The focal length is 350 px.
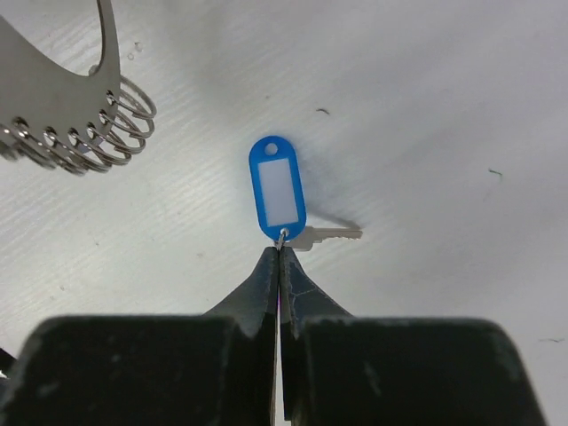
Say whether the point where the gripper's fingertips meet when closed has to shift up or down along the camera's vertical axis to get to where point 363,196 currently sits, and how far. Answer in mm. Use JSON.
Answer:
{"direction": "up", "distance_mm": 26}

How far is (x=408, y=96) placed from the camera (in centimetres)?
15.4

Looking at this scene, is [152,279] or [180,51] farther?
[152,279]

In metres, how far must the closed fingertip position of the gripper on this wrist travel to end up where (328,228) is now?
0.044

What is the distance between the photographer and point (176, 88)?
14.9 centimetres

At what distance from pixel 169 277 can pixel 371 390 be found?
0.595 ft

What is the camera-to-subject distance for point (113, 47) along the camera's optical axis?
14.0 cm

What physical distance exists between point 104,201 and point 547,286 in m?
0.256

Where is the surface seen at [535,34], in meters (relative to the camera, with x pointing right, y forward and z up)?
(0.106, 0.144, 0.076)

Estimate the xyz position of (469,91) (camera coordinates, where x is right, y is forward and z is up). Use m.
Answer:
(0.083, 0.154, 0.055)

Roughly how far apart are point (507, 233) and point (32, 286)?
26.8cm

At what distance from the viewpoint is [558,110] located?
15.9cm

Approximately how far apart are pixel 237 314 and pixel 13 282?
0.185 meters

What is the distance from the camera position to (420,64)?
14.8cm

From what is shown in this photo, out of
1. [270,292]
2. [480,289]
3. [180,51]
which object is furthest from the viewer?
[480,289]

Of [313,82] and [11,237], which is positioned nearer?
[313,82]

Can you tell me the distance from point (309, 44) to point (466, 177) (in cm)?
10.1

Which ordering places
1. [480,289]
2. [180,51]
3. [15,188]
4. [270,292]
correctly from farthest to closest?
[480,289]
[15,188]
[180,51]
[270,292]

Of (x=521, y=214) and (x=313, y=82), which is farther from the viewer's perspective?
(x=521, y=214)

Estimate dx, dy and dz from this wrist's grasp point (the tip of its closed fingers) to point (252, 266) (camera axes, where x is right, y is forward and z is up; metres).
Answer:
(-0.016, 0.044, -0.012)

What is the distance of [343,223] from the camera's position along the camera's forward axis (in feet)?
0.598

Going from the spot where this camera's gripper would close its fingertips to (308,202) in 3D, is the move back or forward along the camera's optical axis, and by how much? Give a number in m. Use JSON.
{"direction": "forward", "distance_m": 0.027}

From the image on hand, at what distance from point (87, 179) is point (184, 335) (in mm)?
162

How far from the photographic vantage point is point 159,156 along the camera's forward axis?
0.163 metres

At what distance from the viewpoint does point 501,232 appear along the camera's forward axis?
0.188 metres

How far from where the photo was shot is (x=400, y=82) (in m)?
0.151

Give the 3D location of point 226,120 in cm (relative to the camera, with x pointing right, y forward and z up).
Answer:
(-2.6, 15.6, 4.2)
